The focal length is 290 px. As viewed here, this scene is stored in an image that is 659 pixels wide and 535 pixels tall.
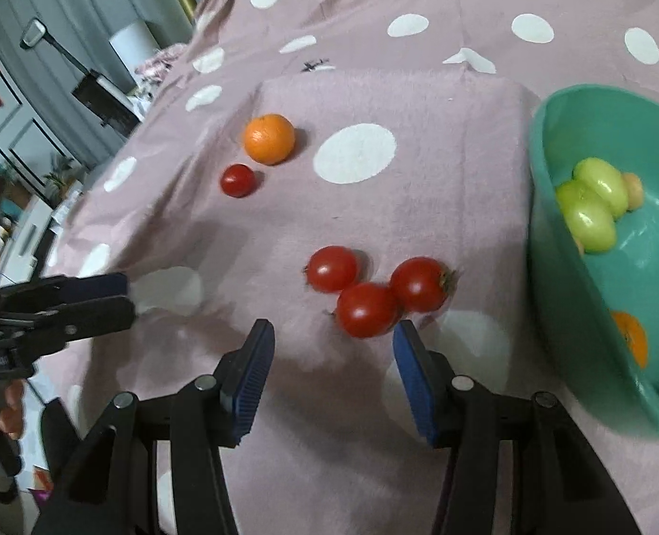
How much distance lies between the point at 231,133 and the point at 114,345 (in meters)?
0.229

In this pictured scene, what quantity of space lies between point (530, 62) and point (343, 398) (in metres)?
0.403

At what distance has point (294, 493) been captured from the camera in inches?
4.03

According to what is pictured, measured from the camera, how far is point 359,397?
0.414 ft

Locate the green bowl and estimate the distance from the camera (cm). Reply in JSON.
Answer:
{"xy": [545, 208], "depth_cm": 7.6}

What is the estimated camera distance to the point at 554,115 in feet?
0.333

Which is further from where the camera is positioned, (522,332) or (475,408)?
(522,332)

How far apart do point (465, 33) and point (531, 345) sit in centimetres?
42.3

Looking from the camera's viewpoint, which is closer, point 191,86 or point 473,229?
point 473,229

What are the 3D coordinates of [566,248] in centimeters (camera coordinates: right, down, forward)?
(7.1, -0.5, 6.6)

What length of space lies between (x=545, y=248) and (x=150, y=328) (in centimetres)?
21.3

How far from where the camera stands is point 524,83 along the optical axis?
209mm

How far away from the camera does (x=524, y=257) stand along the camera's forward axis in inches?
4.38

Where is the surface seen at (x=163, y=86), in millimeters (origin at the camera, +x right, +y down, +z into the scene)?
(-368, -390, 473)

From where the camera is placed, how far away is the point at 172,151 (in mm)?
328

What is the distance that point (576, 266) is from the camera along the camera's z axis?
62 millimetres

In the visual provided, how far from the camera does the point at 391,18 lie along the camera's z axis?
342 millimetres

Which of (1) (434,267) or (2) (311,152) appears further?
(2) (311,152)
